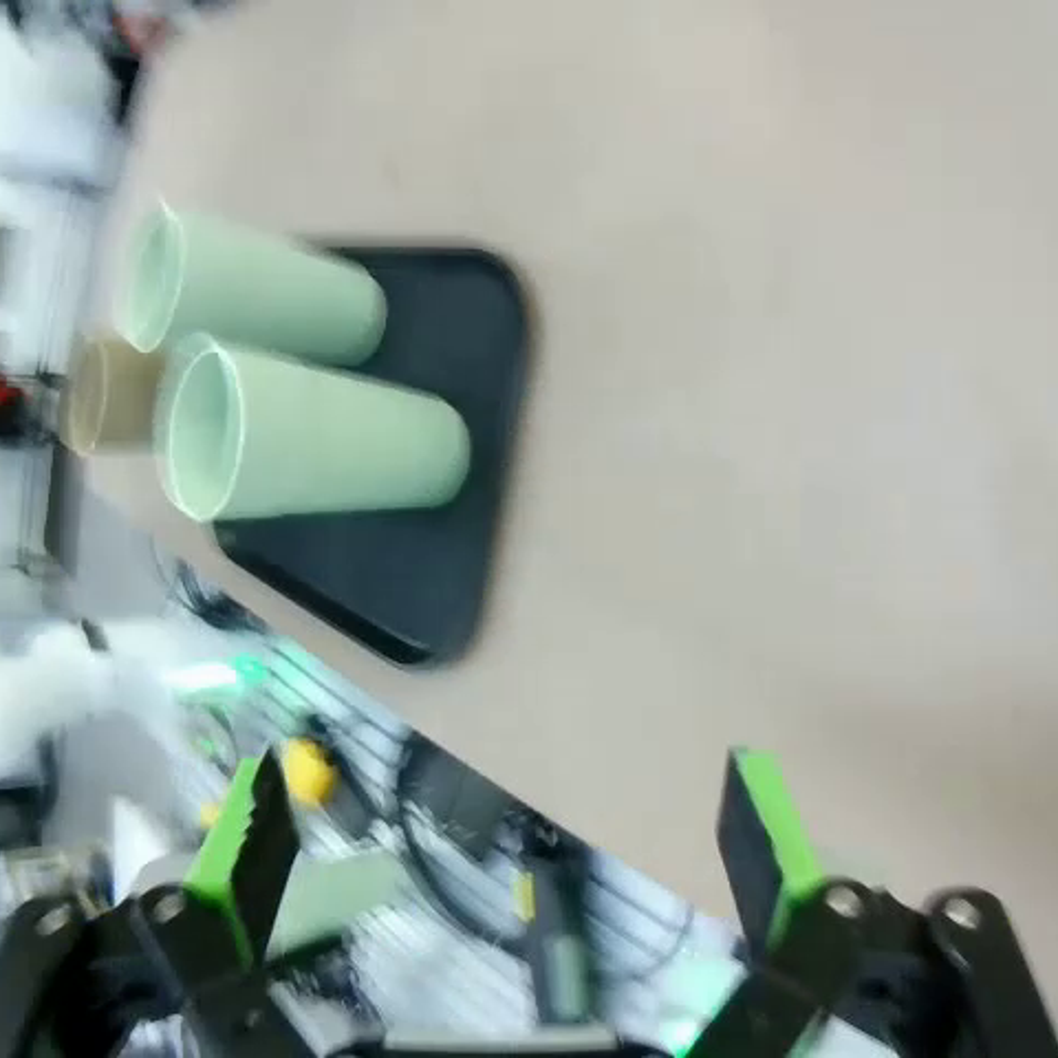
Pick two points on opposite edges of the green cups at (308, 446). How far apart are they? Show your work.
True size: about 7.9 cm
Edge pixels: (291, 514), (329, 369)
Size in pixels = sqrt((329 - 291)^2 + (514 - 369)^2) = 150 px
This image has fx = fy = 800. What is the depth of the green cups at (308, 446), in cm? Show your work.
Depth = focal length * true size / size in pixels = 800 * 7.9 / 150 = 42.1 cm
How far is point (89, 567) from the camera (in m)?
3.462
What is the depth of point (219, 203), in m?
0.702
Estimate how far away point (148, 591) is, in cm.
294.5
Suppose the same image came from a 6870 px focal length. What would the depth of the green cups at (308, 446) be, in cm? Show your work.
Depth = focal length * true size / size in pixels = 6870 * 7.9 / 150 = 361.8 cm
